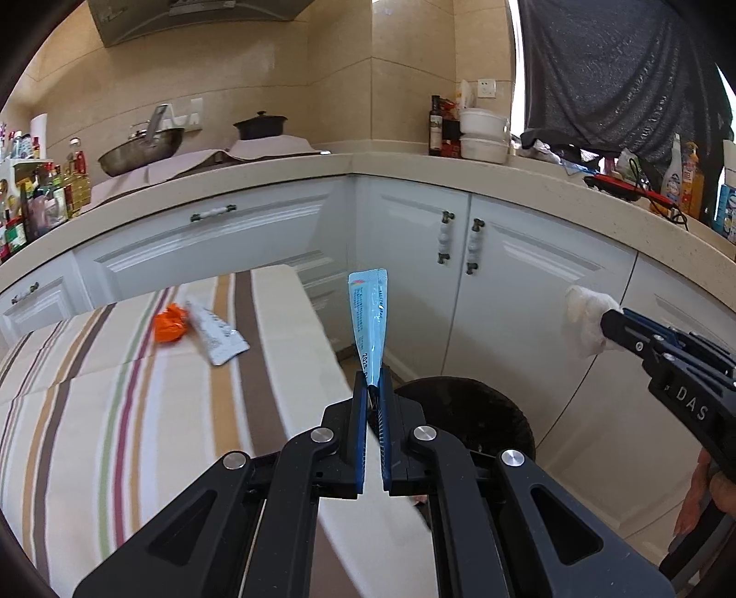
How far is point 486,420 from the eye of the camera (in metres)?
0.448

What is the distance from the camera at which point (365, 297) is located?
0.153 metres

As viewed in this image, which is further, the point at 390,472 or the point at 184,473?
the point at 184,473

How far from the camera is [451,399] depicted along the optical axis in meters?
0.473

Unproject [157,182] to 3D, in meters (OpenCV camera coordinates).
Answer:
(-0.502, -0.294, 0.467)

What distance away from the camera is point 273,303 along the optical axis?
35.9cm

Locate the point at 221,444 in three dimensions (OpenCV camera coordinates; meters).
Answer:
(-0.117, 0.105, 0.178)

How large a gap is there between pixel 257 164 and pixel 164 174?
24.5 cm

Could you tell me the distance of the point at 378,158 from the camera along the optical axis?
2.099 ft

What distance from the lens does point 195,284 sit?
412 mm

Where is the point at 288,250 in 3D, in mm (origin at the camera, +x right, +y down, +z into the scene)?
(-234, -162, 752)

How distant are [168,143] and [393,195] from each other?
27.05 inches

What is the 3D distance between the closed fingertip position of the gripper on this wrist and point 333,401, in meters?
0.107

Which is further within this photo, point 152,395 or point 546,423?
point 546,423

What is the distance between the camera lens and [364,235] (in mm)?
834

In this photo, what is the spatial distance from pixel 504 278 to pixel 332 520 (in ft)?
1.657

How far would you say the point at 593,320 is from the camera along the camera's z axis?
5.55 inches

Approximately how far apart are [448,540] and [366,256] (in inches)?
33.37

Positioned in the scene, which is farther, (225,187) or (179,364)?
(225,187)

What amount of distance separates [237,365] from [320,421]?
110 millimetres

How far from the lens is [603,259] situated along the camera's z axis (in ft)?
1.086

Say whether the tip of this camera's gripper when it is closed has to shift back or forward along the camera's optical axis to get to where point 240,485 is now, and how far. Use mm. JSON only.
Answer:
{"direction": "back", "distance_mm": 76}

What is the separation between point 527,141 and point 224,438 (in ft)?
3.494

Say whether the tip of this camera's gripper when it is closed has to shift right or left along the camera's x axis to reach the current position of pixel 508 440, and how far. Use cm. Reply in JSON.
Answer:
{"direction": "right", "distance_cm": 23.0}

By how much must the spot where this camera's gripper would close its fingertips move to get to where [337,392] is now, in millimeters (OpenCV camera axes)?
(-29, 36, 103)

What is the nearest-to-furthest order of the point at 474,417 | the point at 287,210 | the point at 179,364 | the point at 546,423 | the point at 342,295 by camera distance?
the point at 179,364 < the point at 474,417 < the point at 546,423 < the point at 287,210 < the point at 342,295

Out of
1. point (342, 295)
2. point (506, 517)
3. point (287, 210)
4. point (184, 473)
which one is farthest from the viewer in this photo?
point (342, 295)
